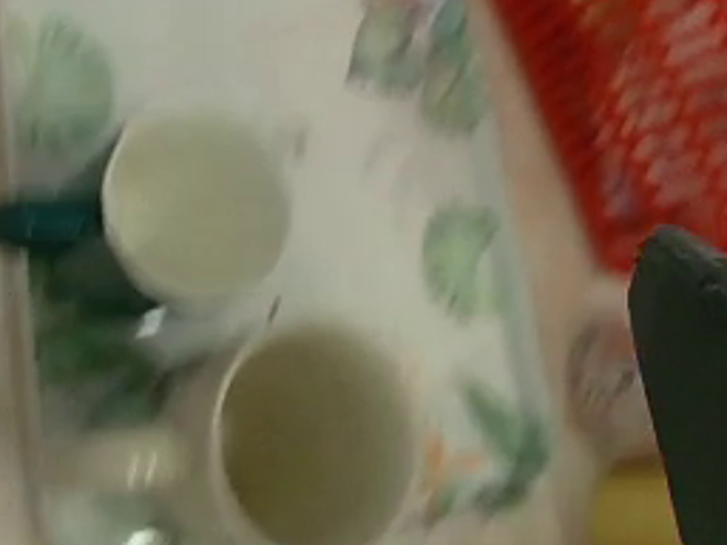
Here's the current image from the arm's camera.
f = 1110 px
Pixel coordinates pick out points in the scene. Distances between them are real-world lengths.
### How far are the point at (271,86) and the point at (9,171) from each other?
about 16.0 cm

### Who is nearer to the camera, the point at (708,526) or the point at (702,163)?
the point at (708,526)

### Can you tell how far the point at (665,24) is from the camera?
about 63.3 cm

